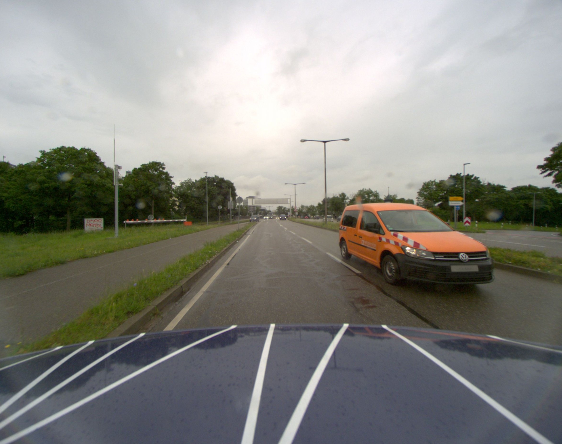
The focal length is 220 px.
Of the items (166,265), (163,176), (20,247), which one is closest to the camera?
(166,265)

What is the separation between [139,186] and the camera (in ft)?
112

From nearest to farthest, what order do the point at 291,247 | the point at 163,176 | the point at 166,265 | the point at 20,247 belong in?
the point at 166,265
the point at 291,247
the point at 20,247
the point at 163,176

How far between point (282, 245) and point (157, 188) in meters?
31.7

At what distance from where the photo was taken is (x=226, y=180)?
58.9 meters

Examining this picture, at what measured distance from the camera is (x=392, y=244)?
5619 mm

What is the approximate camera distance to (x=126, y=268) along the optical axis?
6367 mm

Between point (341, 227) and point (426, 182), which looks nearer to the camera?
point (341, 227)

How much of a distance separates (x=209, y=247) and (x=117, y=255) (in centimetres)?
348

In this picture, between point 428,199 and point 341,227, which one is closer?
point 341,227

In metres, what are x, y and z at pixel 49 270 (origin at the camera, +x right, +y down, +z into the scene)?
(-6.44, 1.35, 5.83)

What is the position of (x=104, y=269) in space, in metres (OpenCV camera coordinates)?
(-5.23, 1.39, 6.25)

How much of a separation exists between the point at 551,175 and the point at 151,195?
57345 mm

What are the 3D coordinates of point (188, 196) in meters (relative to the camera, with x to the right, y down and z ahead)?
(-20.25, -5.59, 46.63)

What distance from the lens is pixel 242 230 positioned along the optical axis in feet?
62.1

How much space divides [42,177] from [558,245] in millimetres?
46913

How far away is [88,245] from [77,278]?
8598 mm

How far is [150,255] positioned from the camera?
27.2ft

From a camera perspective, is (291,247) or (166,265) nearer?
(166,265)

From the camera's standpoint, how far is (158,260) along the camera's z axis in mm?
7462

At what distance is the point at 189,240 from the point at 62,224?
39921 millimetres

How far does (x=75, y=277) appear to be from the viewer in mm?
5368

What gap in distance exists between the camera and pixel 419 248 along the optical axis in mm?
5656
